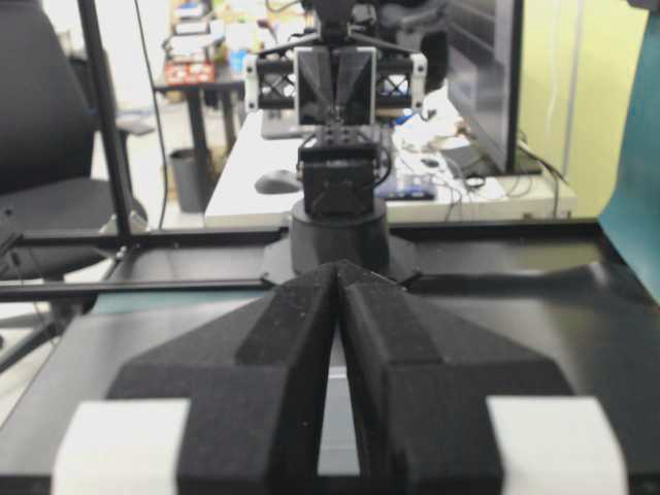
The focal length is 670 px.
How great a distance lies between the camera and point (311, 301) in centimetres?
11.8

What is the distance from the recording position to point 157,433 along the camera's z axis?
7.5 centimetres

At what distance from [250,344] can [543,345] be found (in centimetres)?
60.9

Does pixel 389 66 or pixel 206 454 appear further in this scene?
pixel 389 66

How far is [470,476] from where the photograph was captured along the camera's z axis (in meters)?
0.068

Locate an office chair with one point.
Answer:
(40, 125)

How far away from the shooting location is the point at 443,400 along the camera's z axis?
0.079m

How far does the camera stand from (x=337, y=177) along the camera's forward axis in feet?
2.164

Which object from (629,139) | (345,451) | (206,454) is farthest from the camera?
(629,139)

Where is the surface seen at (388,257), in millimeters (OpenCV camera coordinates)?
(69, 0, 743)

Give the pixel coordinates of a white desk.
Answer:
(423, 212)

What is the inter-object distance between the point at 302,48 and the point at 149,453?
0.494 metres

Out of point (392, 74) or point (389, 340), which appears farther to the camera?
point (392, 74)

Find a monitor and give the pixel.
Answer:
(485, 72)

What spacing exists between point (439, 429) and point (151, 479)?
0.032 meters

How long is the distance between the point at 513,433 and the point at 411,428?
1.1 cm

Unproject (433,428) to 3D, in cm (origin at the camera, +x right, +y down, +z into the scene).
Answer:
(1.2, 2.0, 7.7)

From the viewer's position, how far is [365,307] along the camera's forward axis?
0.112 meters

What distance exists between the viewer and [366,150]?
0.655 meters

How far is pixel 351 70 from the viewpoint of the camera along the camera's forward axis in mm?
530
